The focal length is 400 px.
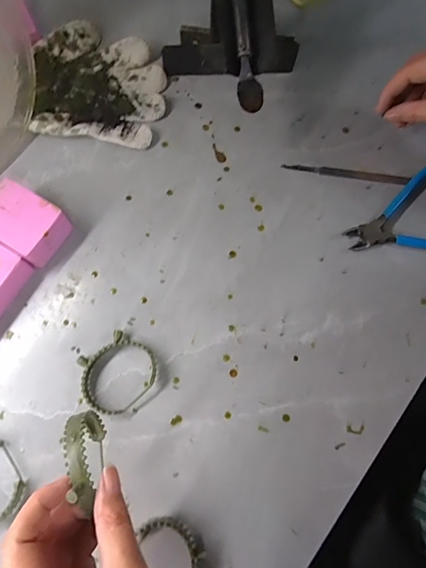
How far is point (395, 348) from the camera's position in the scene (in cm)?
36.7

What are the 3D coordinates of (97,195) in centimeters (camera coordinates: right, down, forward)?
(-12.0, -9.2, 41.2)

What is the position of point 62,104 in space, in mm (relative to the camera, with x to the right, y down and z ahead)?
(-167, -198, 437)

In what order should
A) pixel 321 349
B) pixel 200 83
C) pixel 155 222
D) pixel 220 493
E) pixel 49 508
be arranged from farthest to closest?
1. pixel 200 83
2. pixel 155 222
3. pixel 321 349
4. pixel 220 493
5. pixel 49 508

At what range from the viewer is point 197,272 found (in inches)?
15.17

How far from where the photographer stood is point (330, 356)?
364 millimetres

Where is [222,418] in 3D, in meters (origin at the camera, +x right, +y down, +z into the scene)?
(0.008, 0.118, 0.347)

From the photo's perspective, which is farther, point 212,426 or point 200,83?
point 200,83

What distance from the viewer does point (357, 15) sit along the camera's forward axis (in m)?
0.481

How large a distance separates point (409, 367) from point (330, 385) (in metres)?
0.075

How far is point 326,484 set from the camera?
1.088 ft

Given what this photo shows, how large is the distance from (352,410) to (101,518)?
8.86 inches

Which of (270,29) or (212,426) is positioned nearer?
(212,426)

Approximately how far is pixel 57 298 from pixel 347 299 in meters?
0.279

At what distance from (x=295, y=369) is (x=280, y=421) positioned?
4.8 centimetres

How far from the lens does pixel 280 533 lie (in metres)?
0.322

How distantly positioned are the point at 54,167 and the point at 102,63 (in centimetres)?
13.9

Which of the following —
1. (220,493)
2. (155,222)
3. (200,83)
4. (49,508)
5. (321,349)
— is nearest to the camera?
(49,508)

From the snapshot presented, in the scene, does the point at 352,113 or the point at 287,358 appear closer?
the point at 287,358

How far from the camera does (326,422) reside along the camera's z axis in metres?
0.348

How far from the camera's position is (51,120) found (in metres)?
0.420

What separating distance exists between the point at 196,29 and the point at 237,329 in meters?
0.325

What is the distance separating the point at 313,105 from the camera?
44.8 cm
